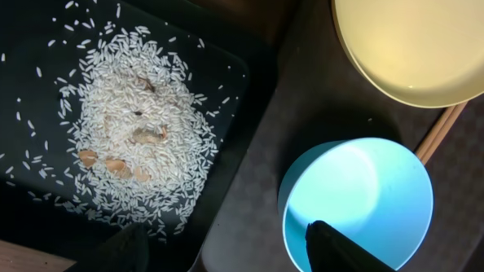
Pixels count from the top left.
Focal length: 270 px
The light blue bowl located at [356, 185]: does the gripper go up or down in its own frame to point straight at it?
Down
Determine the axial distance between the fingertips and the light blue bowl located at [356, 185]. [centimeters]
12.7 centimeters
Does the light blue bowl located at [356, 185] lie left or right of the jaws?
Right
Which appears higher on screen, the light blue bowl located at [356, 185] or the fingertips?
The light blue bowl located at [356, 185]
